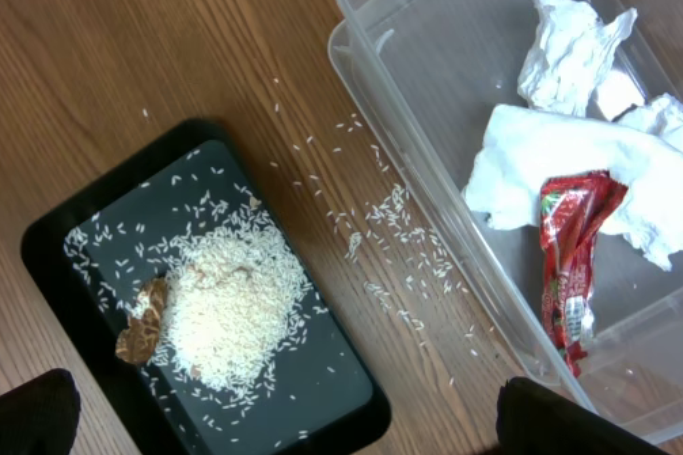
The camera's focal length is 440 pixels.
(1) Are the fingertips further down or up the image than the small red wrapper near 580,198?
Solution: In the image, the fingertips appear further down.
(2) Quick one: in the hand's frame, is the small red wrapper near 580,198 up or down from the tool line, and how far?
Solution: The TCP, moving up or down in the tool frame to center on the small red wrapper near 580,198, needs to go 3.3cm down.
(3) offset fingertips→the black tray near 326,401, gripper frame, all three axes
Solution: Relative to the jaws and in their own frame, the black tray near 326,401 is 2.9cm right, 20.5cm down and 19.5cm forward.
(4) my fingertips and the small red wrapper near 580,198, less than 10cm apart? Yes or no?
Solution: no
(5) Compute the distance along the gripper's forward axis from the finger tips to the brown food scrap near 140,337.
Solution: The remaining forward travel before the fingers are even with the brown food scrap near 140,337 is 20.7cm.
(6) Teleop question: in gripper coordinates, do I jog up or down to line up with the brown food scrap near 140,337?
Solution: For pointing at the brown food scrap near 140,337, the required vertical shift in the gripper frame is down.
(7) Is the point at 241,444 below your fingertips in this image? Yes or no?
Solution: Yes.
